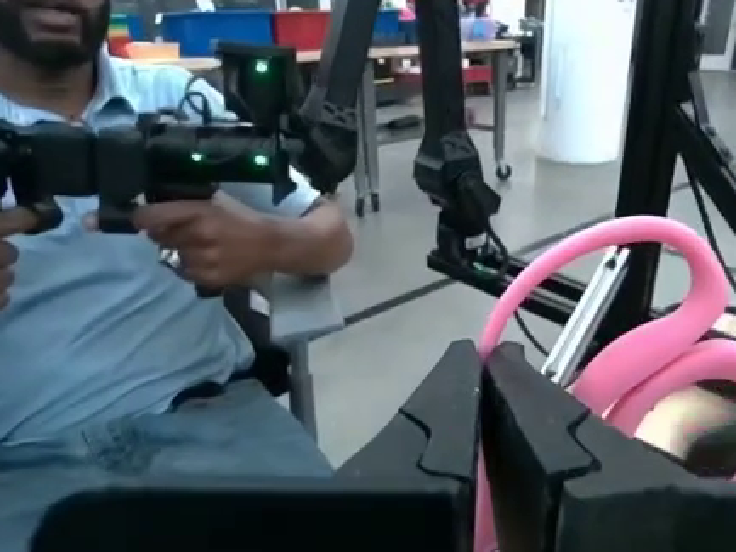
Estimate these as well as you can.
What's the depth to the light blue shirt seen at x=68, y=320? 70.2 cm
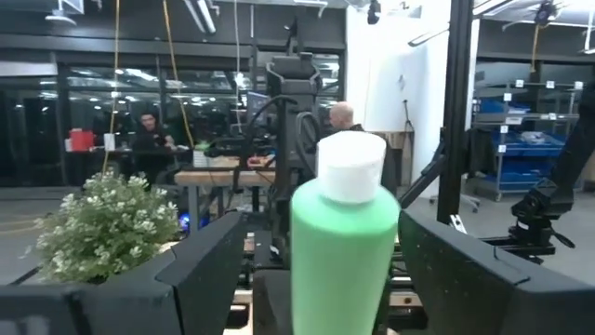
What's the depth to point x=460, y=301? 7.3 cm
